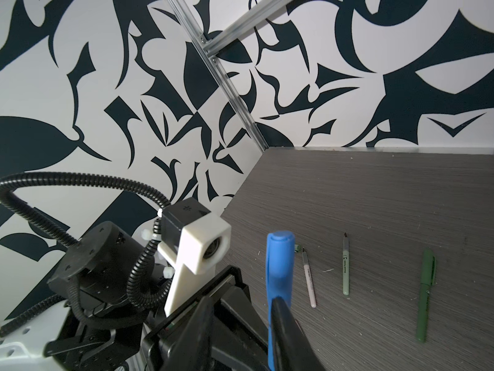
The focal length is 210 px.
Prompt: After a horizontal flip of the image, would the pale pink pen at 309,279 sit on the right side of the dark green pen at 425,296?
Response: Yes

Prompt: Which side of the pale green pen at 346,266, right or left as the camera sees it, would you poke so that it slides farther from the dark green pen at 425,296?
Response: Right

